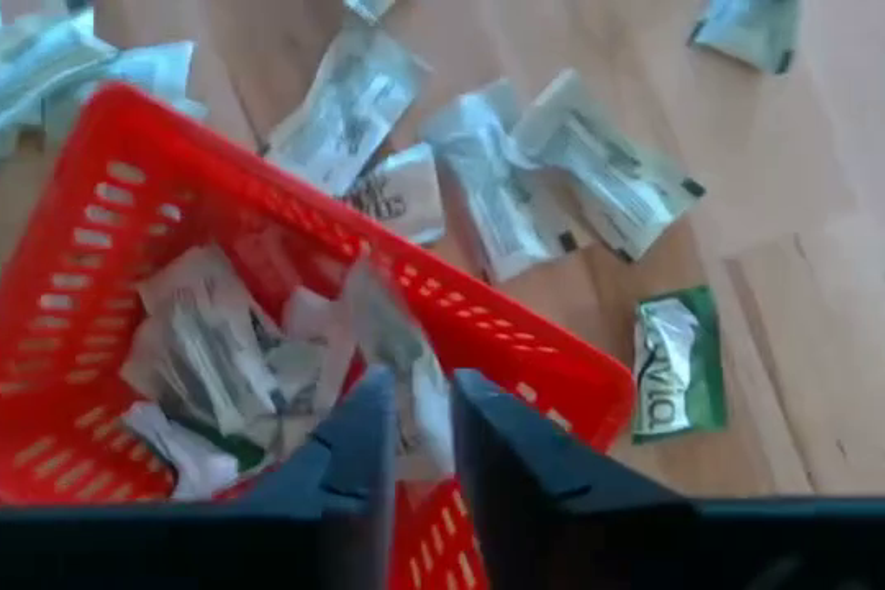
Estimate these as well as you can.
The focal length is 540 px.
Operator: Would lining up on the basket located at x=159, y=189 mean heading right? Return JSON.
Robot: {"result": false}
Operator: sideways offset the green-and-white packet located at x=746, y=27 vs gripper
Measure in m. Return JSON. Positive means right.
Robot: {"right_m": 0.108}
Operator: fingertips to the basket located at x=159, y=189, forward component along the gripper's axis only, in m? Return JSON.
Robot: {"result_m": 0.070}
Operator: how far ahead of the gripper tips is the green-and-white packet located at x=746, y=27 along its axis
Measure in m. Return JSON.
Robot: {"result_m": 0.095}
